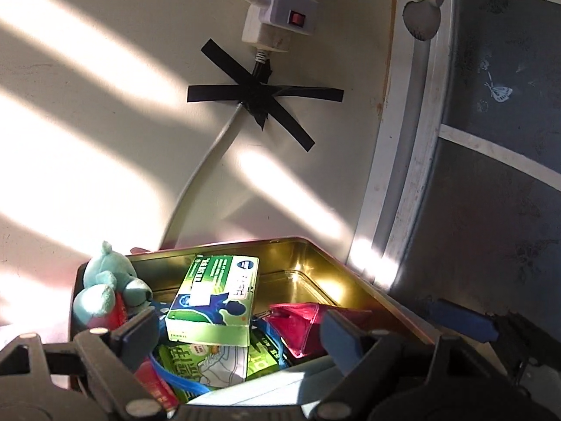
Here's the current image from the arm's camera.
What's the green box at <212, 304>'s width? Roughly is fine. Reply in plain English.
The real-world width of the green box at <212, 304> is close to 8 centimetres.
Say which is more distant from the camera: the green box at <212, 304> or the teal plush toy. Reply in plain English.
Seen from the camera, of the green box at <212, 304> and the teal plush toy the further one is the green box.
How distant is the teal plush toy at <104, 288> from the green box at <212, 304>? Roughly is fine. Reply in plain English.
Between the green box at <212, 304> and the teal plush toy at <104, 288>, the distance is 11 centimetres.
